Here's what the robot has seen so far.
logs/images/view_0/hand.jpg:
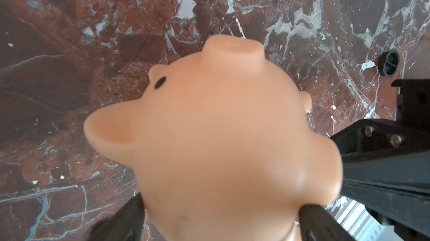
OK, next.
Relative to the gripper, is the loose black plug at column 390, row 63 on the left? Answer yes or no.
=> no
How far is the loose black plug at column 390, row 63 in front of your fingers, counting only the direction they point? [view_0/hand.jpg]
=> 18.6 cm
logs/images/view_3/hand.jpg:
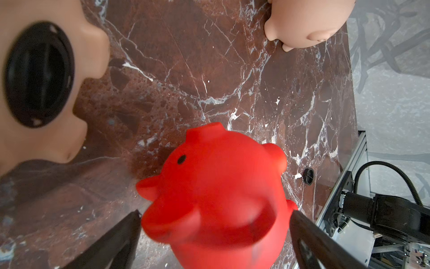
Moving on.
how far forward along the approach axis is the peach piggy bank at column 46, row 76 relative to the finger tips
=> 1.0 cm
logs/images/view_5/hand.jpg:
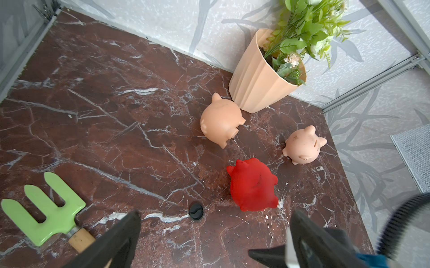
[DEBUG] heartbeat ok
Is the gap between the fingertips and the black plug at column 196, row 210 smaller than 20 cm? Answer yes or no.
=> no
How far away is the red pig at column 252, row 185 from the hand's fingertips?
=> 25.8 cm
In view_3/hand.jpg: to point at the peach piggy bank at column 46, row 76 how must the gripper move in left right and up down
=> left 7.7 cm and up 7.9 cm
